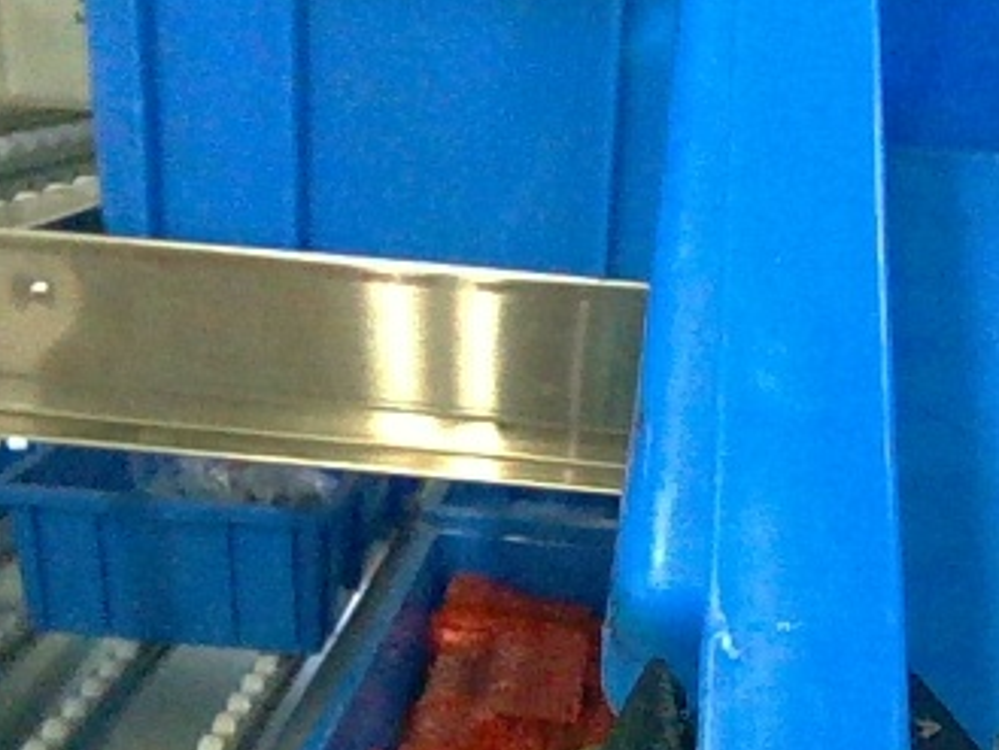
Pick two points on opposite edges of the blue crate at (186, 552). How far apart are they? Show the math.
True size ≈ 33.8 cm
Opposite edges: (17, 534), (355, 571)
Apparent size = √((355 - 17)² + (571 - 534)²) = 340 px
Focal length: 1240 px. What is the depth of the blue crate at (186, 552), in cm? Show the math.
Distance from the camera = focal length × true size / apparent size = 1240 × 33.8 / 340 = 123.3 cm
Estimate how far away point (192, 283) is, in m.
0.543
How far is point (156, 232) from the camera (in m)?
0.546
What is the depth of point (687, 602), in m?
0.095
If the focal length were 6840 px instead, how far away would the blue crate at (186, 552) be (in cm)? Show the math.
Distance from the camera = focal length × true size / apparent size = 6840 × 33.8 / 340 = 680.0 cm
